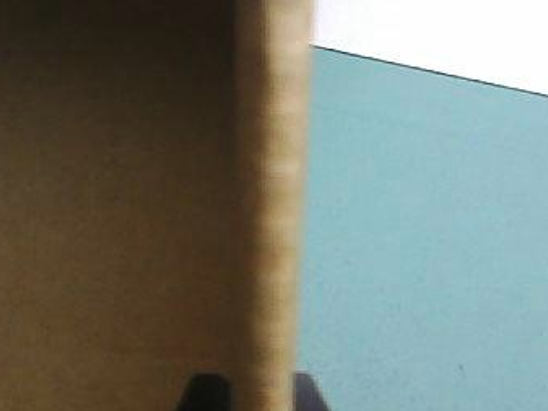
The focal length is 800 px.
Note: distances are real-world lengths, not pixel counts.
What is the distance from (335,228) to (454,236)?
0.07 m

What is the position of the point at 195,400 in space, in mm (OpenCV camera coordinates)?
(-10, 26, 107)

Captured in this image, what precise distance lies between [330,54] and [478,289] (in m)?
0.20

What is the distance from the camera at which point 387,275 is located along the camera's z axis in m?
0.49

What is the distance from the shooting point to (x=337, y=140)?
539 mm

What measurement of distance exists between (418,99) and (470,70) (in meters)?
0.07

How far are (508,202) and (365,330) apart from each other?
0.13 m

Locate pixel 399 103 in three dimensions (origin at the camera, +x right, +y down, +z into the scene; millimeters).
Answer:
(86, -71, 560)

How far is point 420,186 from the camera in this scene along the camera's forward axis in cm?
52.2

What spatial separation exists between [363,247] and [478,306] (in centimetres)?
7.5

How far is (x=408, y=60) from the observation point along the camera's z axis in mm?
607

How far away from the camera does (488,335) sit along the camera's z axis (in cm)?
46.8

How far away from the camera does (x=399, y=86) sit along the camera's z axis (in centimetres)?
56.8

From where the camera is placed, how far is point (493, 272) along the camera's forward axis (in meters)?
0.49

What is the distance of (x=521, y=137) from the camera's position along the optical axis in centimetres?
54.9

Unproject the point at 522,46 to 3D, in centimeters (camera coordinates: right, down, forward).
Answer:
(17.9, -11.5, 59.4)

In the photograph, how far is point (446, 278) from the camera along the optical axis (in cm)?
48.7
